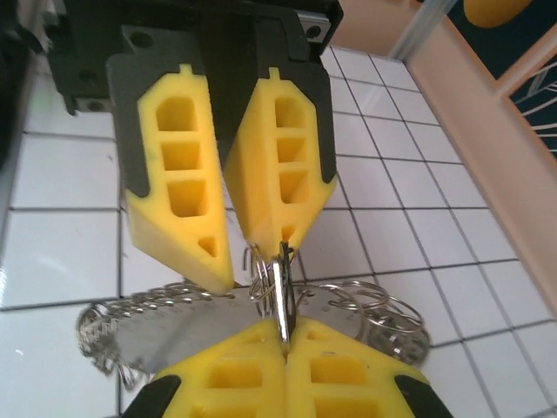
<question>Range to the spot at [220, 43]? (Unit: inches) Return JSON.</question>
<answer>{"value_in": 4.5}</answer>
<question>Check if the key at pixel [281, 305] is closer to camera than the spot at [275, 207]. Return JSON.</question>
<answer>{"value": true}</answer>
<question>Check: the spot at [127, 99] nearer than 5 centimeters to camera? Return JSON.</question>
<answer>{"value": false}</answer>
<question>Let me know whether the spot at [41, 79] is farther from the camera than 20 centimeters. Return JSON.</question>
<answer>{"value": true}</answer>
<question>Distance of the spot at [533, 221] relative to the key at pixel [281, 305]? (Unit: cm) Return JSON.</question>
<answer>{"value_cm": 66.2}</answer>
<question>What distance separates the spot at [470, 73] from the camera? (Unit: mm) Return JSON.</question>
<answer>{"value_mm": 690}</answer>
